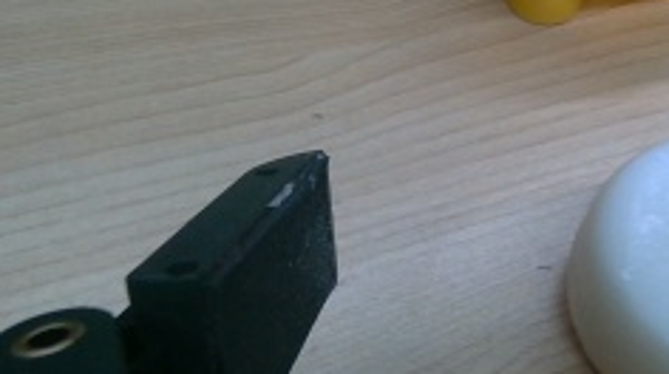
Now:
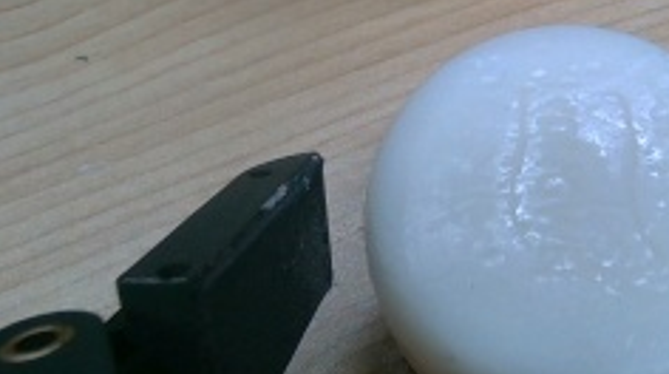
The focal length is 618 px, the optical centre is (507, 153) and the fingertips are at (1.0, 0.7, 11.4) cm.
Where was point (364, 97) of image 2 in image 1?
[533, 168]
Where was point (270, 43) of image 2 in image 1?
[459, 119]
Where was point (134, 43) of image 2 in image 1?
[356, 109]
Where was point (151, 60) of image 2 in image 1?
[370, 123]
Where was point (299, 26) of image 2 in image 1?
[480, 109]
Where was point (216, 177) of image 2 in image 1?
[430, 216]
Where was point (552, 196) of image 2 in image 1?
out of view
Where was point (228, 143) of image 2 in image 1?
[435, 192]
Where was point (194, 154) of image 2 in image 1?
[409, 198]
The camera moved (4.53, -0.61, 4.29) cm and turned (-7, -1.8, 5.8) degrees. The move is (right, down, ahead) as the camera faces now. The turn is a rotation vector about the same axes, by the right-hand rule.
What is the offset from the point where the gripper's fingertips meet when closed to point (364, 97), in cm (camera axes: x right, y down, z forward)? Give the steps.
In image 1: (533, 168)
Lens distortion: small
Without the rotation = (533, 168) rotated by (7, 1.8, -5.8) degrees = (550, 89)
Parallax in x = 550 - 364 = 186 px
Pixels from centre = 550 - 507 = 43 px
Depth = (focal length * move right - pixels from centre * move ahead) / parallax = (618 * 4.53 - 43 * 4.29) / 186 = (2799.54 - 184.47) / 186 = 2615.07 / 186 = 14.1 cm
Right of the camera = (x - centre x) * depth / focal length = (364 - 507) * 14.1 / 618 = -3.3 cm
Down from the camera = (y - centre y) * depth / focal length = (97 - 153) * 14.1 / 618 = -1.3 cm
Offset = (right, down, depth) - fingertips = (-3.3, -1.3, 14.1) - (1.0, 0.7, 11.4) = (-4.3, -2.0, 2.7) cm
Between the fingers? no
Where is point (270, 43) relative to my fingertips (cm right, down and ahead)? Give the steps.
In image 1: (459, 119)
Lens distortion: small
Without the rotation = (459, 119) rotated by (7, 1.8, -5.8) degrees = (471, 47)
Parallax in x = 471 - 270 = 201 px
Pixels from centre = 471 - 507 = -36 px
Depth = (focal length * move right - pixels from centre * move ahead) / parallax = (618 * 4.53 - (-36) * 4.29) / 201 = (2799.54 - (-154.44)) / 201 = 2953.98 / 201 = 14.7 cm
Right of the camera = (x - centre x) * depth / focal length = (270 - 507) * 14.7 / 618 = -5.6 cm
Down from the camera = (y - centre y) * depth / focal length = (43 - 153) * 14.7 / 618 = -2.6 cm
Offset = (right, down, depth) - fingertips = (-5.6, -2.6, 14.7) - (1.0, 0.7, 11.4) = (-6.6, -3.3, 3.3) cm
Between the fingers? no
